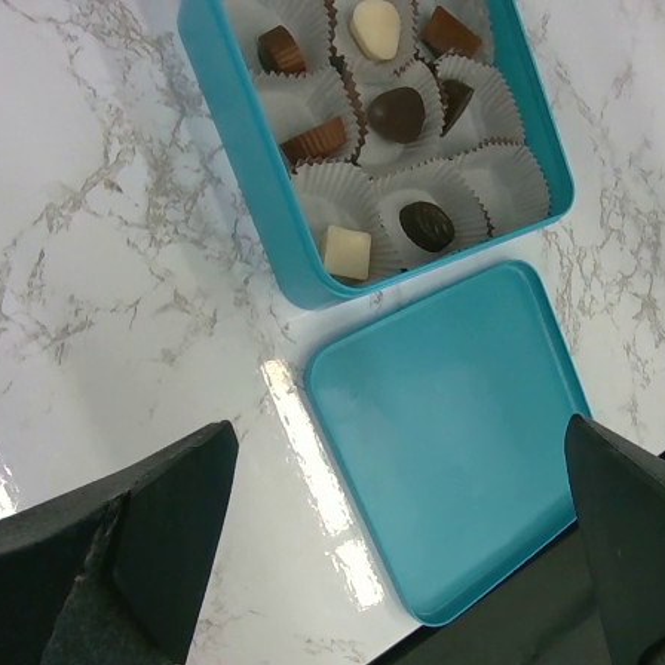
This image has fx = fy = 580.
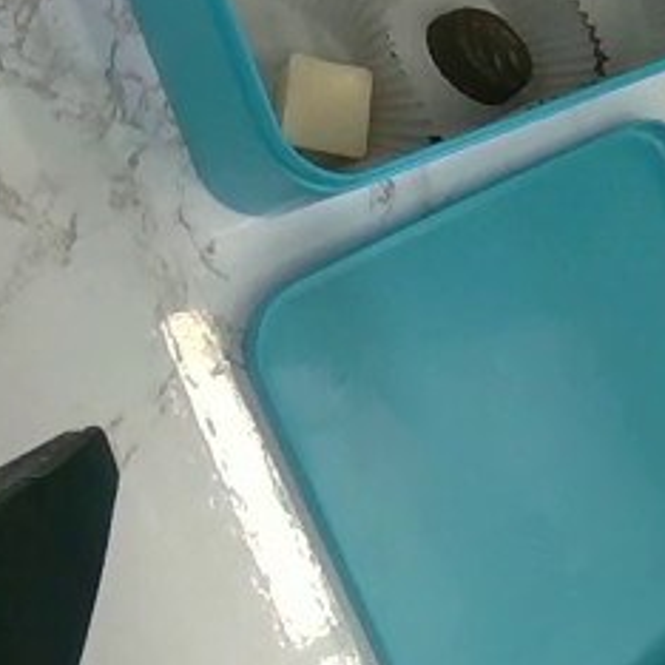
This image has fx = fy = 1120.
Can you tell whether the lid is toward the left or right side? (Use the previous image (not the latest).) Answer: Right
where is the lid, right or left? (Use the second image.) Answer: Right
